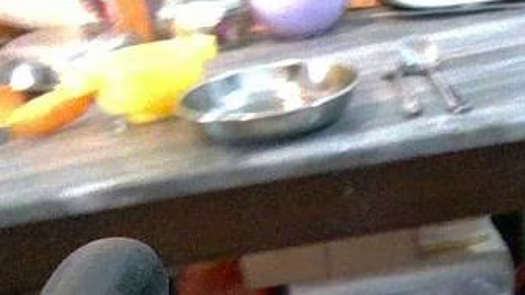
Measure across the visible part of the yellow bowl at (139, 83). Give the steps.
Real span: about 10.1 cm
Opposite edges: (97, 92), (203, 71)
Apparent span = sqrt((203 - 97)^2 + (92 - 71)^2) = 108 px
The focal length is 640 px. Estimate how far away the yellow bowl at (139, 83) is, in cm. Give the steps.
Distance from the camera = focal length * real span / apparent span = 640 * 10.1 / 108 = 59.9 cm
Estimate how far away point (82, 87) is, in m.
0.59
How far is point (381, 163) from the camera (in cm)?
52.3
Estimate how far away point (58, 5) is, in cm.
81.2
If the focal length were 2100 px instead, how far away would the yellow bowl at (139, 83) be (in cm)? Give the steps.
Distance from the camera = focal length * real span / apparent span = 2100 * 10.1 / 108 = 196.4 cm
